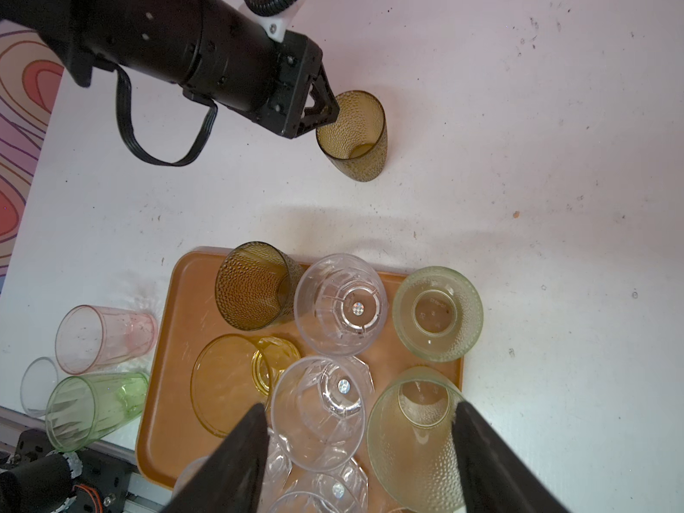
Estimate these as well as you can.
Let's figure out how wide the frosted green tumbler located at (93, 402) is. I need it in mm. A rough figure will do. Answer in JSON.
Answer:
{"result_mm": 68}
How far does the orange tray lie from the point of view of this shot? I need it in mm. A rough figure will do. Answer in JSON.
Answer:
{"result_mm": 365}
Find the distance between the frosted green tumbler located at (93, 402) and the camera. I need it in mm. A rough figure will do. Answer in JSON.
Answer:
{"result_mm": 331}
